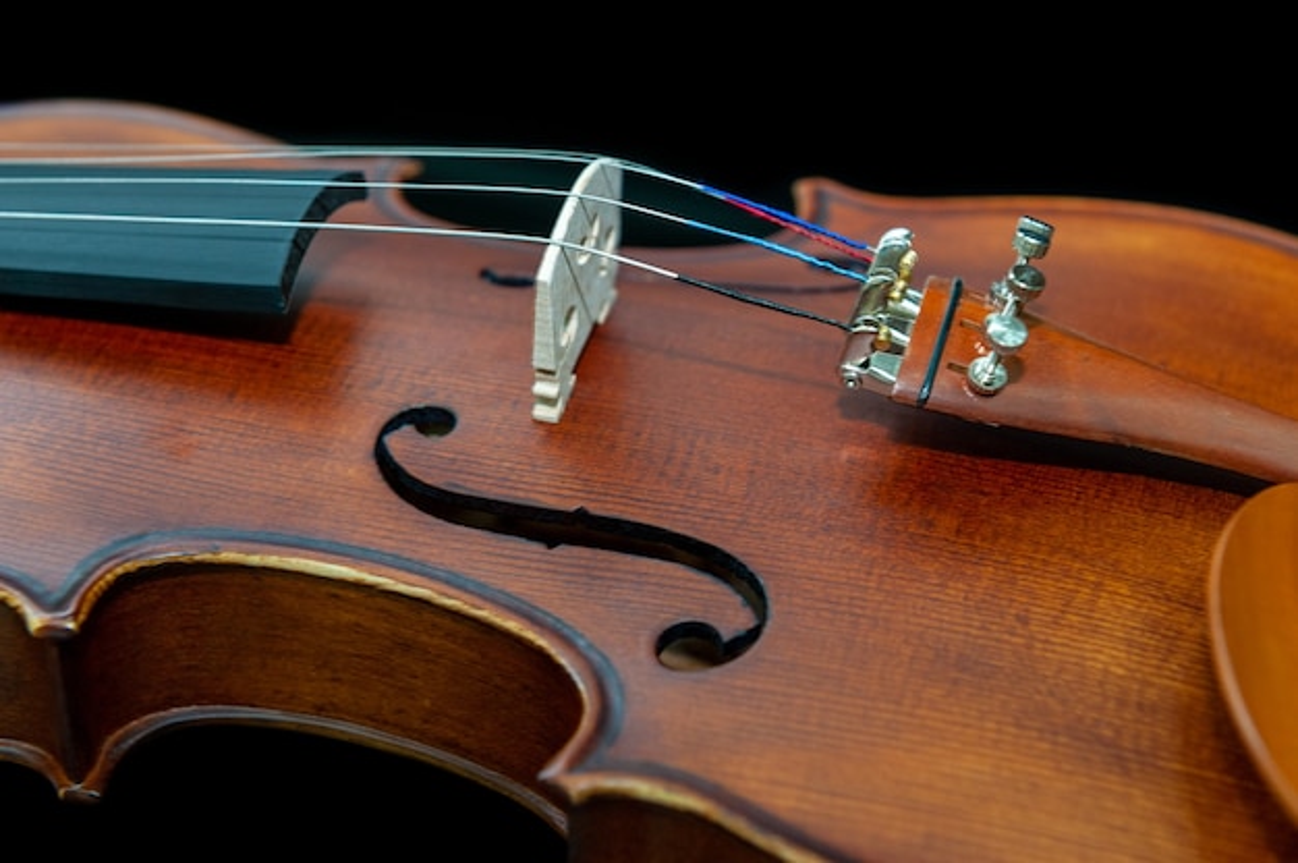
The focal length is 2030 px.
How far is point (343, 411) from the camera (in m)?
0.305
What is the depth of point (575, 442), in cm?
29.8
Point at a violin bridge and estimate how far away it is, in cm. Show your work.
Location: (575, 285)
Edge pixels: (542, 420), (604, 160)
Apparent size = √((604 - 542)² + (420 - 160)²) = 267 px
True size ≈ 4.0 cm
Distance from the camera = focal length × true size / apparent size = 2030 × 4.0 / 267 = 30.4 cm
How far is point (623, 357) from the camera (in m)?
0.315
